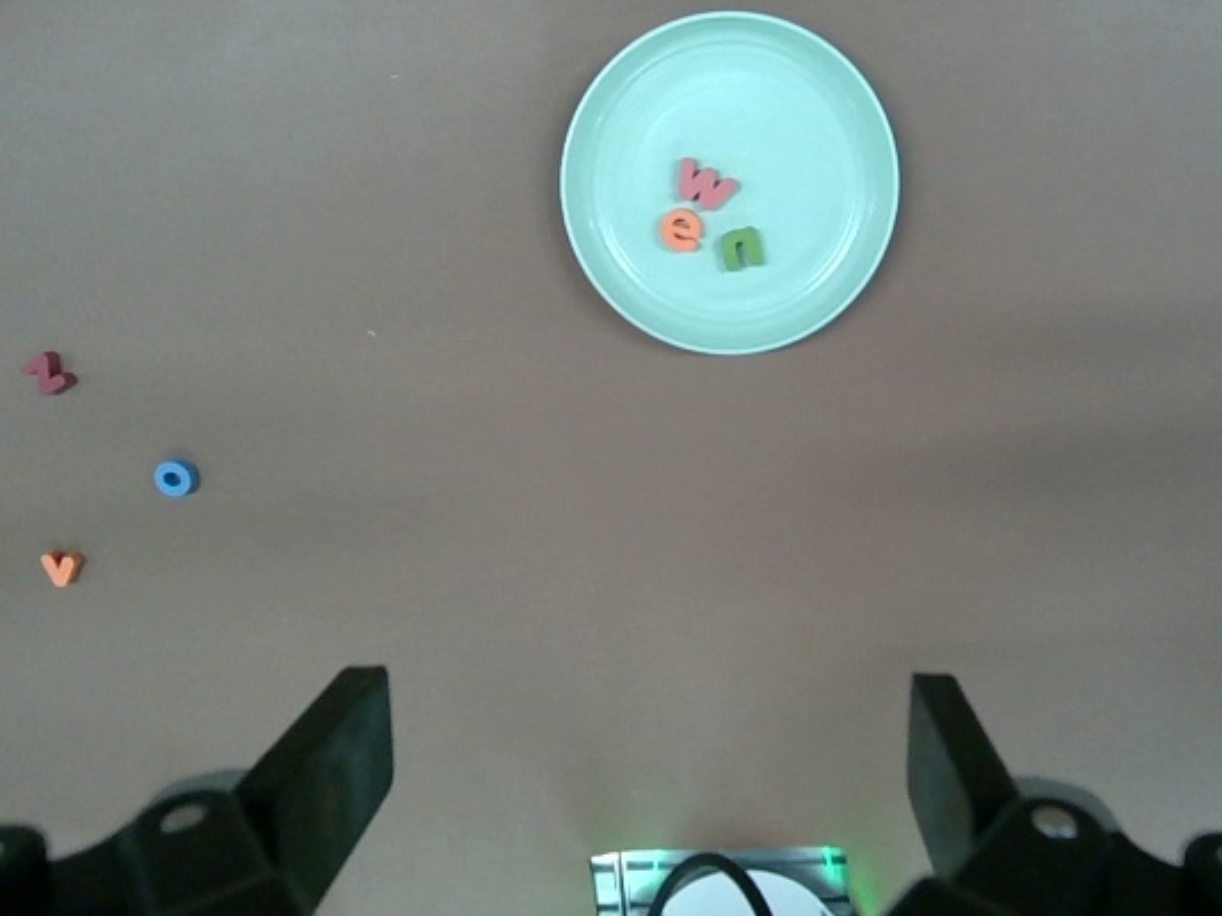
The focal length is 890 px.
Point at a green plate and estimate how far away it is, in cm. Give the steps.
Location: (780, 103)
Edges: (730, 12), (730, 355)
Size in the image = 355 - 12 = 343 px
Physical size ≈ 19.9 cm
Distance = focal length * physical size / size in the image = 890 * 19.9 / 343 = 51.6 cm
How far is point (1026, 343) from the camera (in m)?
0.563
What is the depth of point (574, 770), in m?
0.656
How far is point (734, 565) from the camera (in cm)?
60.8
